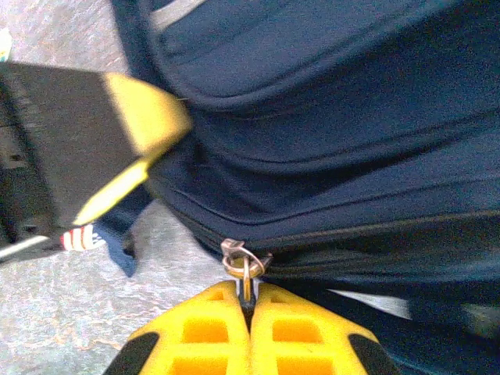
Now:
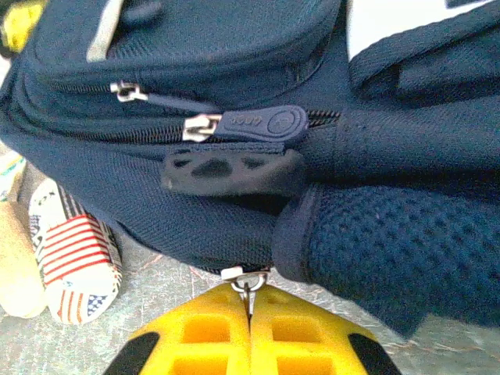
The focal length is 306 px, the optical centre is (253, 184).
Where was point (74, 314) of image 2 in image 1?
[78, 241]
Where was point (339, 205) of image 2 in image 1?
moved
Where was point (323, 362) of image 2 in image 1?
on the gripper
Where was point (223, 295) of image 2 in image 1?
moved
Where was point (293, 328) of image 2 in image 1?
moved
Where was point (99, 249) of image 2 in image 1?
hidden
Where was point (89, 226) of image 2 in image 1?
hidden
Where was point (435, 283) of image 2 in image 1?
on the gripper
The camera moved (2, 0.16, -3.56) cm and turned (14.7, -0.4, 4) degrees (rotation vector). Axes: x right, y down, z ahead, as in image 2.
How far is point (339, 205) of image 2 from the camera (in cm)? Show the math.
In image 1: it moved, so can't triangulate
Estimated depth: about 6.8 cm
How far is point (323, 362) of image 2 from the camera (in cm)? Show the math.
In image 1: it moves with the camera, so can't triangulate
Estimated depth: about 5.8 cm
